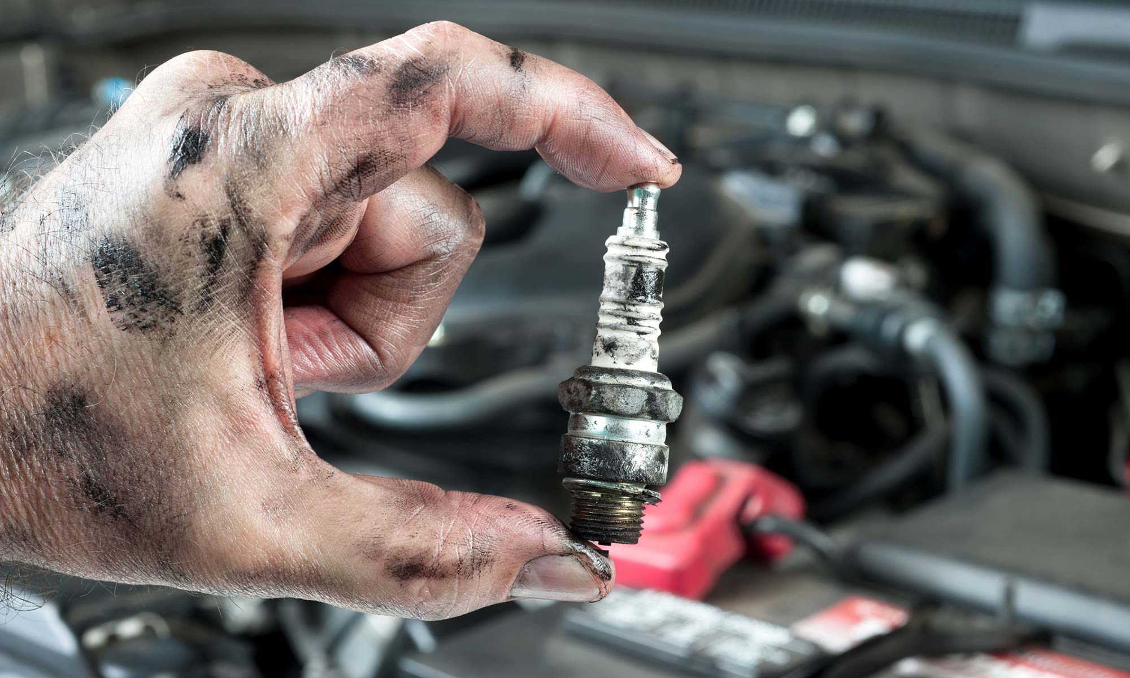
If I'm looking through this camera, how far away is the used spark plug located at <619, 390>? About 0.301 metres from the camera.
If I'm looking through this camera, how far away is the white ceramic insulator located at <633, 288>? About 0.306 metres from the camera.
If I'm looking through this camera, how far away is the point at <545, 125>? About 0.306 metres from the camera.
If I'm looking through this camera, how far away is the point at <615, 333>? About 0.306 metres from the camera.
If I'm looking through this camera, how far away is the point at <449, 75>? About 0.288 metres from the camera.
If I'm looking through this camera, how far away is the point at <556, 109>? About 0.304 metres from the camera.
